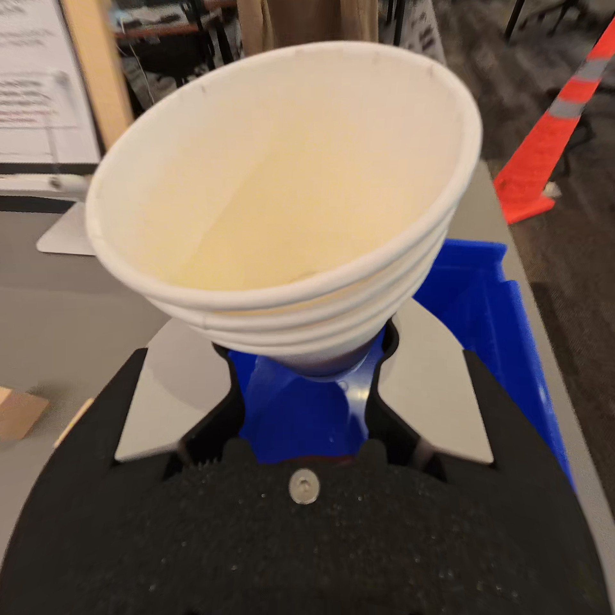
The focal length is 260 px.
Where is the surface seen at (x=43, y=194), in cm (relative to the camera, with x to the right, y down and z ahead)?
(-27.4, -11.7, 26.8)

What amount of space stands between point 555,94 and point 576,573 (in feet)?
10.38

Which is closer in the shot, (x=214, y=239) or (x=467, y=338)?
(x=214, y=239)

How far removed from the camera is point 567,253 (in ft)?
3.90

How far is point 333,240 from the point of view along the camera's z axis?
116 millimetres

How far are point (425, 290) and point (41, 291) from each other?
493 millimetres

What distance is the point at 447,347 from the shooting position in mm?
88

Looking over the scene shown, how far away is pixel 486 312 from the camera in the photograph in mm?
194

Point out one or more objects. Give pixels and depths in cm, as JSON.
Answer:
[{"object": "orange cone", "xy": [549, 133], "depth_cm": 109.2}]

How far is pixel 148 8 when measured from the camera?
77.23 inches

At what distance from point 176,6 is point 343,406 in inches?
120.58

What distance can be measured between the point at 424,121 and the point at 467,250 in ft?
0.51

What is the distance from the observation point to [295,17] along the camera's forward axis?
1098 millimetres

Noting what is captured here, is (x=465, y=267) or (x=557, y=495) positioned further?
(x=465, y=267)

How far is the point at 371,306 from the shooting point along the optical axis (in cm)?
6.0

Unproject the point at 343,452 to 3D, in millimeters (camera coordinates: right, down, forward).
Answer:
(30, 122, 216)

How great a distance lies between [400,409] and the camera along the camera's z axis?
0.222 ft

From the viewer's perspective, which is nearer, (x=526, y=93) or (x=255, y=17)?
(x=255, y=17)
